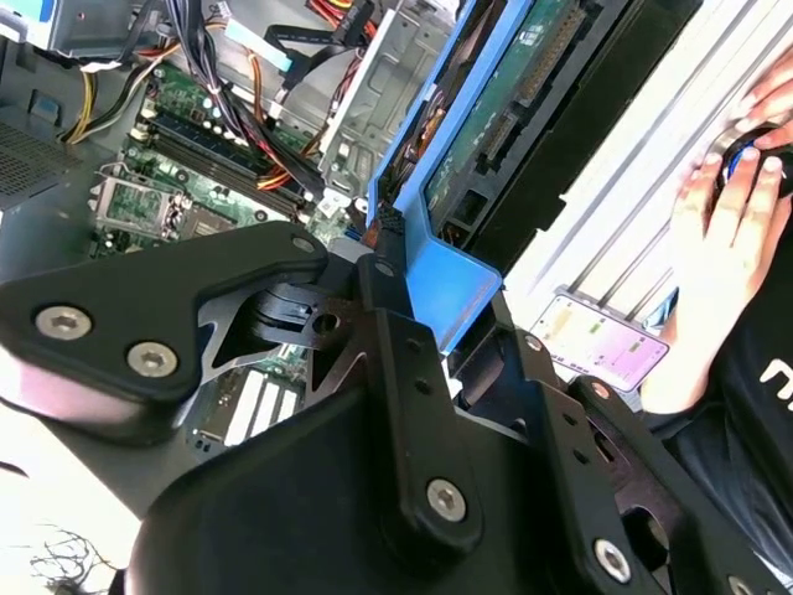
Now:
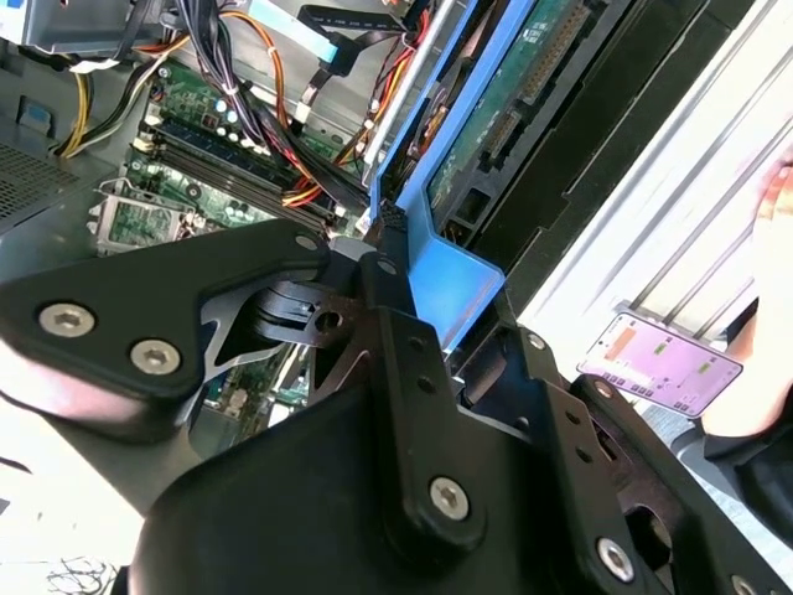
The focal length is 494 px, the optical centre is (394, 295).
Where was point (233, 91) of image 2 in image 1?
[216, 90]
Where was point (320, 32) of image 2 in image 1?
[279, 49]
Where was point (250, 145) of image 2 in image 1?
[232, 137]
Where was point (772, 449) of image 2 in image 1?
[695, 425]
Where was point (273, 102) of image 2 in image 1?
[251, 100]
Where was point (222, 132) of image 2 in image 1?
[208, 125]
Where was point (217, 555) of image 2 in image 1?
on the gripper
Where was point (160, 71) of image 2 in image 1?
[155, 71]
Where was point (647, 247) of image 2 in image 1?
[580, 236]
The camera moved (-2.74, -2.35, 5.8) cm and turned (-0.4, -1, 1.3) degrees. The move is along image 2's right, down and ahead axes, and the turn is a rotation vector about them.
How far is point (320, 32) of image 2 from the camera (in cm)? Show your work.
Same point in image 1: (279, 49)
Lens distortion: small
With the camera's turn undone = (279, 49) rotated by (0.4, 1, -1.3) degrees = (282, 48)
Parallax in x = 282 - 320 = -38 px
Pixels from centre = 282 - 394 = -112 px
Depth = (focal length * move right - pixels from centre * move ahead) / parallax = (494 * (-2.74) - (-112) * 5.8) / (-38) = (-1353.56 - (-649.6)) / (-38) = -703.96 / (-38) = 18.5 cm
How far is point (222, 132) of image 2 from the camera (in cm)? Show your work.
Same point in image 1: (208, 125)
Lens distortion: small
With the camera's turn undone = (208, 125) rotated by (0.4, 1, -1.3) degrees = (214, 126)
Parallax in x = 214 - 222 = -8 px, too small to triangulate
Depth by eye ≈ 34.7 cm
